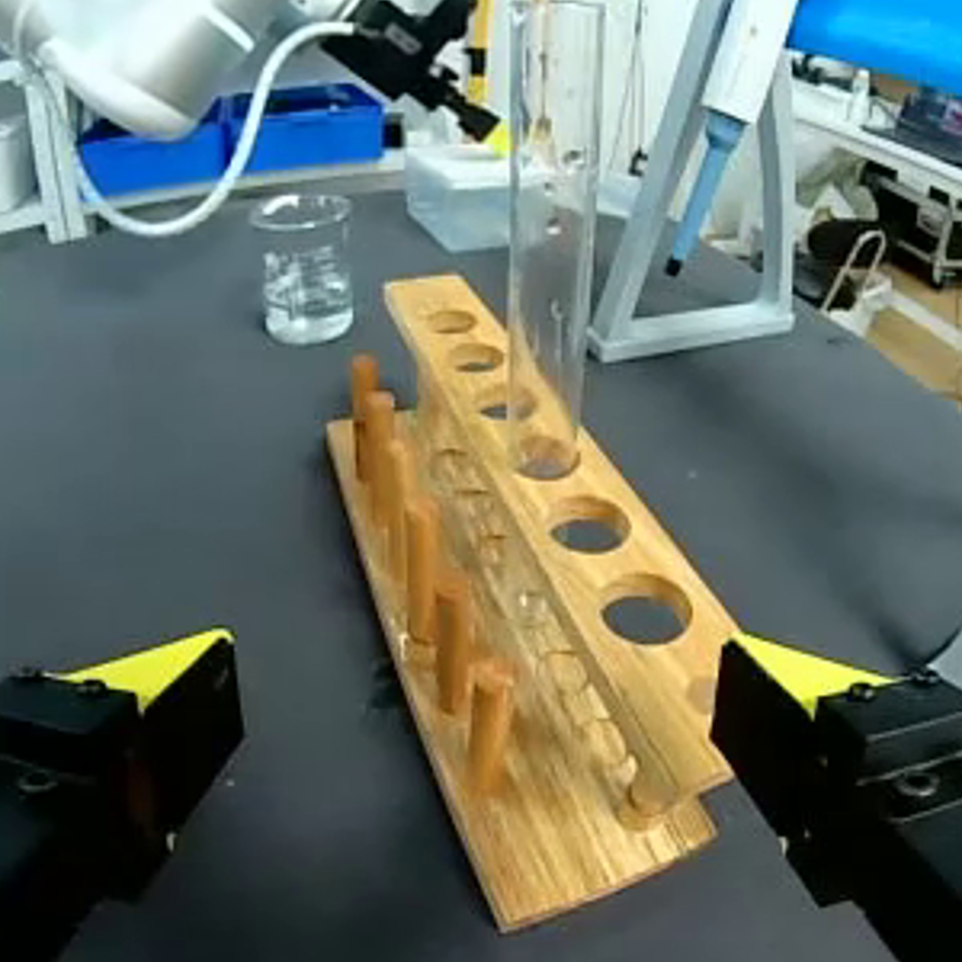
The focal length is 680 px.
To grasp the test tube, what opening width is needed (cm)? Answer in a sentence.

That'd be about 1.9 centimetres.

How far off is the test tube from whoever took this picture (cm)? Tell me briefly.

Somewhere near 12.9 centimetres.

